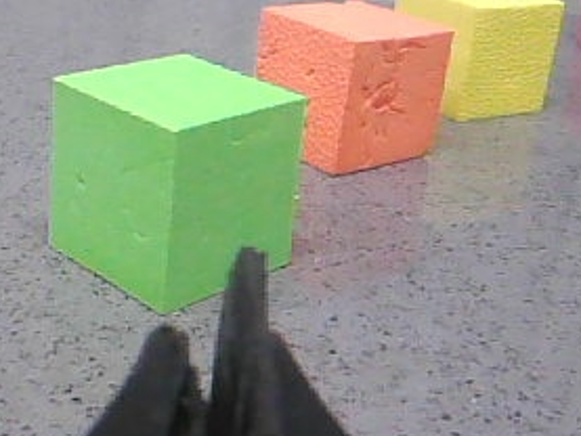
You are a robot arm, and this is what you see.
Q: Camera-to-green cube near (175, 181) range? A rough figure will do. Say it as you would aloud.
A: Thirty centimetres
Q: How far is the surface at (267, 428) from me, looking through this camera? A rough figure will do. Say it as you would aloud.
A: Nine centimetres
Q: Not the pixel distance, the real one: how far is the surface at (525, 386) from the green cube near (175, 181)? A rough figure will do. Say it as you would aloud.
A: Twelve centimetres
